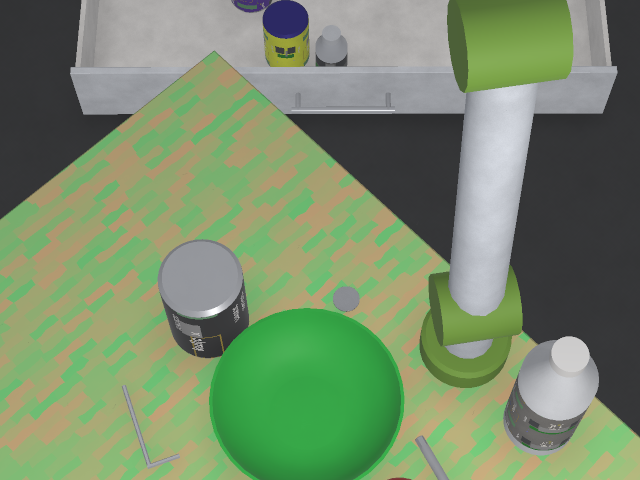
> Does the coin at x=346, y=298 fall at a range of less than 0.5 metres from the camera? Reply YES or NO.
NO
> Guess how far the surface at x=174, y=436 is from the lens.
1.20 metres
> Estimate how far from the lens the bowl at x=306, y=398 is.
1.21 metres
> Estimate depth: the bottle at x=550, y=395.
1.07 metres
